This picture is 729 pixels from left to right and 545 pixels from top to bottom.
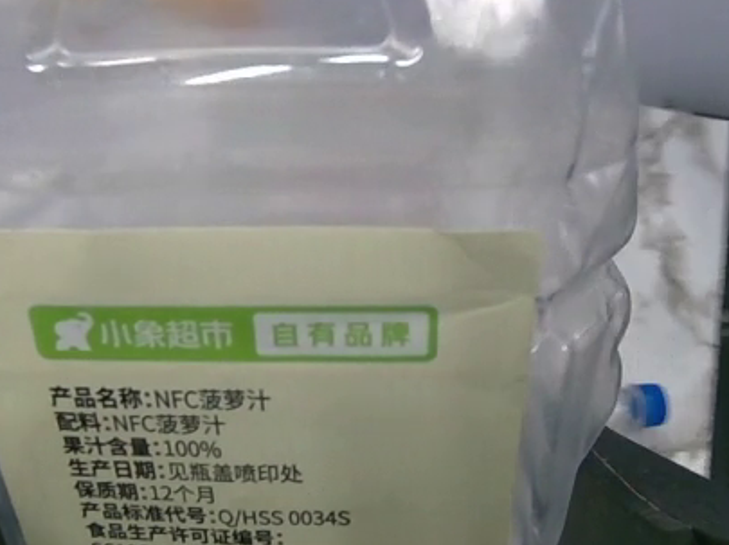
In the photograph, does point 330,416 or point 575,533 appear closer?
point 330,416

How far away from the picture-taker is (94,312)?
6.0cm

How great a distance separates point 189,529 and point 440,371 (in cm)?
3.0

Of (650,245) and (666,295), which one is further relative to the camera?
(650,245)

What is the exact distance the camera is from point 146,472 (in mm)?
66

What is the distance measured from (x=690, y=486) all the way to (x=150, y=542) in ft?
0.211

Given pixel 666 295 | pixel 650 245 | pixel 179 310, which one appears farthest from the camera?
pixel 650 245

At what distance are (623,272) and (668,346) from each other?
83 millimetres

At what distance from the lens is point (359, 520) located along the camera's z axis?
6.7cm

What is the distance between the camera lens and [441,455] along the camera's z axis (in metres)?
0.064

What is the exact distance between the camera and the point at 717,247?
636 mm

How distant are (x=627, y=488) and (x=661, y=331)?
529 mm

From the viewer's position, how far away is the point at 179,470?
66 millimetres

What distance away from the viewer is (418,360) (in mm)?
61

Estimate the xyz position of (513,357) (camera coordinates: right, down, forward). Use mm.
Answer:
(13, 7, 62)

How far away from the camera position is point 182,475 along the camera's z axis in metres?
0.066

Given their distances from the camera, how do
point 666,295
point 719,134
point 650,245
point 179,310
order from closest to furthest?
1. point 179,310
2. point 666,295
3. point 650,245
4. point 719,134

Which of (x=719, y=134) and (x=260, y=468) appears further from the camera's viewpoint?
(x=719, y=134)

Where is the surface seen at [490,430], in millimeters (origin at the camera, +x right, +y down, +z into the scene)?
(11, 14, 64)

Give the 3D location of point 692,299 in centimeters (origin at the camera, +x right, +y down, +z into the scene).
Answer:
(27.6, 2.3, 59.5)

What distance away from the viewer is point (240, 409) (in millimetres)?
62
